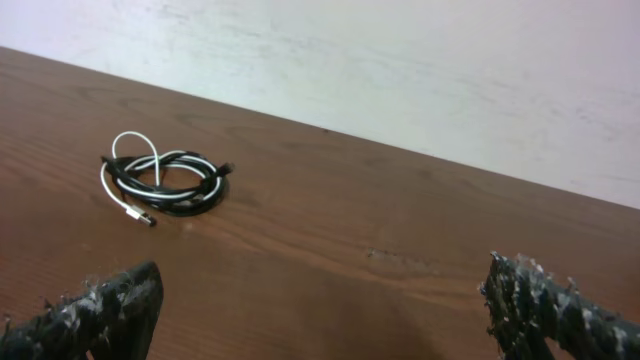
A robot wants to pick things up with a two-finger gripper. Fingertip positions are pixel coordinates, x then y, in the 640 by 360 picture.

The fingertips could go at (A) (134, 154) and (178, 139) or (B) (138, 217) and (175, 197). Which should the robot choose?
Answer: B

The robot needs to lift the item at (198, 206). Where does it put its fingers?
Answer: [[175, 179], [217, 160]]

